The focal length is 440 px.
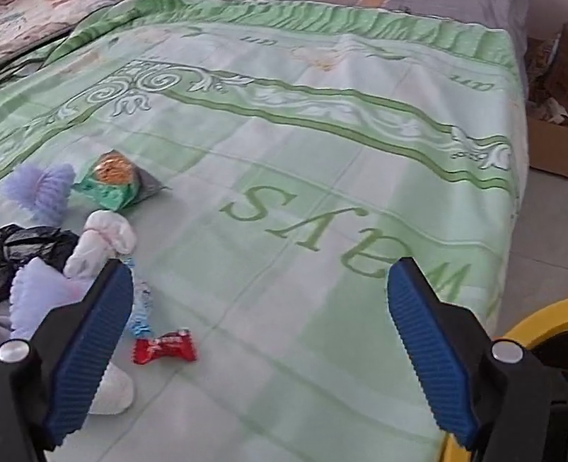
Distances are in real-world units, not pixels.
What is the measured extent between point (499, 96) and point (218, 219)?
405mm

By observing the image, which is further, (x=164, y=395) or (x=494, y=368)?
(x=164, y=395)

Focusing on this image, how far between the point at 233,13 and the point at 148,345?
0.782 metres

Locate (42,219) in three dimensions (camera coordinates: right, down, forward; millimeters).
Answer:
(-232, -3, 375)

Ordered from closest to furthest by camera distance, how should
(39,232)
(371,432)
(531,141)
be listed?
(371,432) → (39,232) → (531,141)

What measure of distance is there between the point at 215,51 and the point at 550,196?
1.039 meters

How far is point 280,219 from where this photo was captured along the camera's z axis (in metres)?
0.379

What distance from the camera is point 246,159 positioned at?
43.9cm

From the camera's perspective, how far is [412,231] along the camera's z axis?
0.367 meters

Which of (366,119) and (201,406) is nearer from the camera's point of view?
(201,406)

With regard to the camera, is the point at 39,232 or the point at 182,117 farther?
the point at 182,117

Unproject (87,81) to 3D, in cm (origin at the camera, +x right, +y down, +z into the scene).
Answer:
(-33.5, -24.3, 65.1)

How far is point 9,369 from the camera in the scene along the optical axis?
6.8 cm

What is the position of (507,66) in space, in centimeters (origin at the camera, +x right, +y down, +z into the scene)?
(35.2, -23.9, 57.4)

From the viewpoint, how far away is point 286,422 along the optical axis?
0.254 m

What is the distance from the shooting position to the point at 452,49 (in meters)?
0.609

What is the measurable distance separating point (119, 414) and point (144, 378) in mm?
31

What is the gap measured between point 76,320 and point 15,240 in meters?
0.293

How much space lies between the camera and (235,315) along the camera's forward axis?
30.8 cm

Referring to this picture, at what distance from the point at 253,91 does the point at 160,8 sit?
566 mm

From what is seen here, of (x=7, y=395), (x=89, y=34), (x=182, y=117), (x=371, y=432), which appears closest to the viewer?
(x=7, y=395)

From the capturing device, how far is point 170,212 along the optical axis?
0.392 meters

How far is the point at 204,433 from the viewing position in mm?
245
